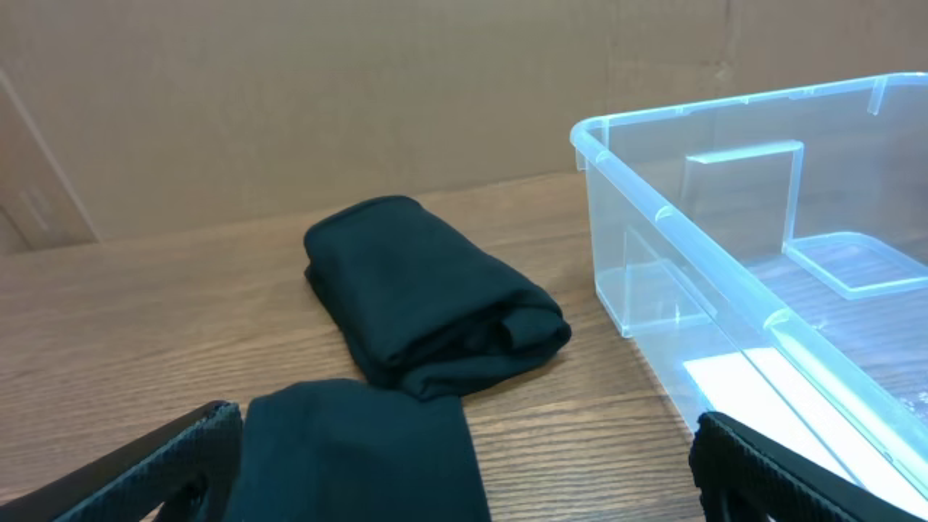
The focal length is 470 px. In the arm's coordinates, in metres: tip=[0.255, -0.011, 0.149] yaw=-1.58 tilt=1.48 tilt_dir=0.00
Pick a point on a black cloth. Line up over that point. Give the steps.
Black cloth: pixel (453, 325)
Where the gripper would land: below the image
Offset right in the image ~ -0.018 m
Offset up in the image ~ 0.163 m
Image right, in the arm's axes = (cos(yaw), sin(yaw)) = (cos(-1.58), sin(-1.58)) = (-0.009, -1.000)
Image up, in the arm's axes = (-sin(yaw), cos(yaw)) = (1.000, -0.009)
Move = offset right * image right + offset up * image up = -0.018 * (-0.009, -1.000) + 0.163 * (1.000, -0.009) = (0.163, 0.017) m
Target = tip + move = (0.255, -0.011) + (0.163, 0.017) = (0.418, 0.006) m
Distance to move = sqrt(0.163**2 + 0.017**2) = 0.164 m
Lined up already (within 0.02 m)? 0.164 >= 0.02, so no
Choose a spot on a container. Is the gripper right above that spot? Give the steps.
Container: pixel (759, 189)
Where the gripper would land: below the image
Offset right in the image ~ 0.219 m
Offset up in the image ~ 0.277 m
Image right, in the arm's axes = (cos(yaw), sin(yaw)) = (cos(-1.58), sin(-1.58)) = (-0.009, -1.000)
Image up, in the arm's axes = (-sin(yaw), cos(yaw)) = (1.000, -0.009)
Move = offset right * image right + offset up * image up = 0.219 * (-0.009, -1.000) + 0.277 * (1.000, -0.009) = (0.275, -0.221) m
Target = tip + move = (0.255, -0.011) + (0.275, -0.221) = (0.530, -0.232) m
Distance to move = sqrt(0.275**2 + (-0.221)**2) = 0.353 m
Lined up (within 0.02 m)? 0.353 >= 0.02, so no
